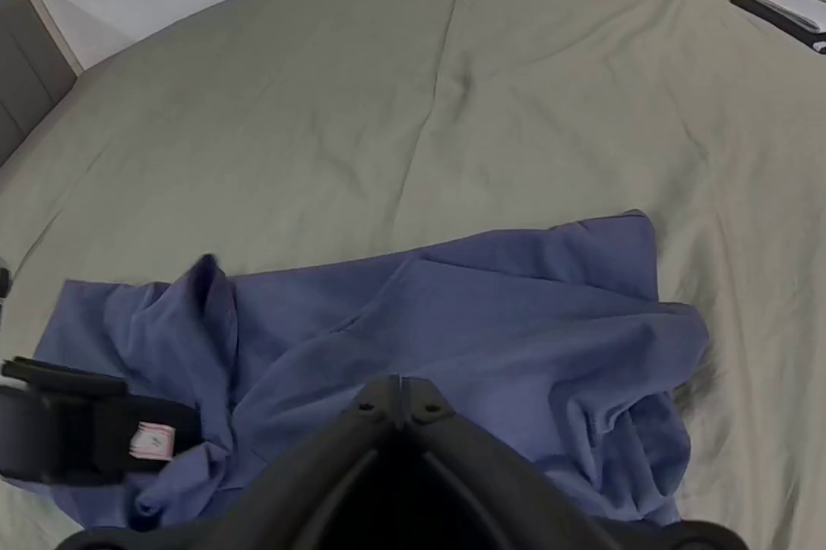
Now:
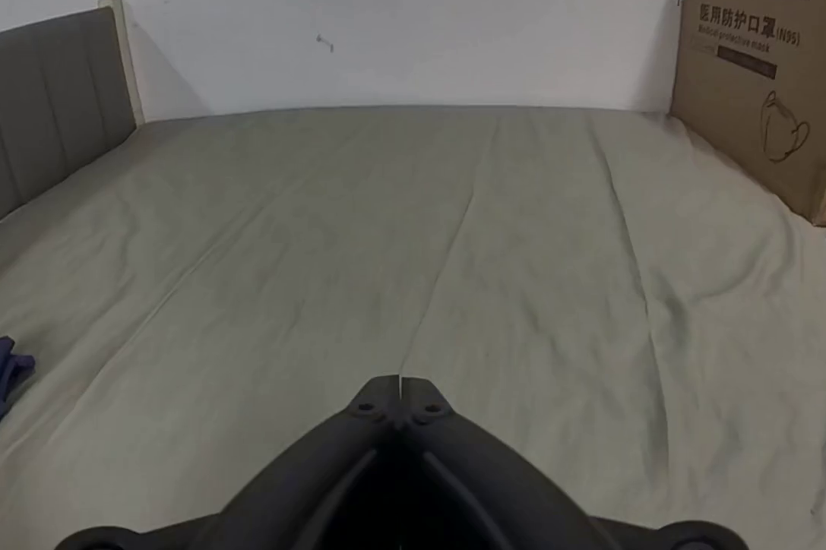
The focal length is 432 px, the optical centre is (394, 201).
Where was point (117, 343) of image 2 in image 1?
[37, 238]
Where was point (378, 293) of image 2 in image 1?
[203, 136]
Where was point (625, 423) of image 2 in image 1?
[364, 196]
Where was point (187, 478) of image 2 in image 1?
[56, 306]
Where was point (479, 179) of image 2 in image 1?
[328, 18]
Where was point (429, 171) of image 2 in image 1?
[286, 24]
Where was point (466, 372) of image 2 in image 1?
[242, 177]
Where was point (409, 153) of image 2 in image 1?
[277, 16]
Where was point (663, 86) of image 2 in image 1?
out of view
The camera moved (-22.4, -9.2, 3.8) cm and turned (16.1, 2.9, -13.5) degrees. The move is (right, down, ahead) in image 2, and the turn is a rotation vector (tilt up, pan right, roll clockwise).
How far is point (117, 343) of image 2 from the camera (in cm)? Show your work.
Match in image 1: (37, 238)
Lens distortion: too large to triangulate
Depth by eye ≈ 36.4 cm
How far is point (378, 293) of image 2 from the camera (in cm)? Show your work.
Match in image 1: (203, 136)
Lens distortion: too large to triangulate
Depth by eye ≈ 43.5 cm
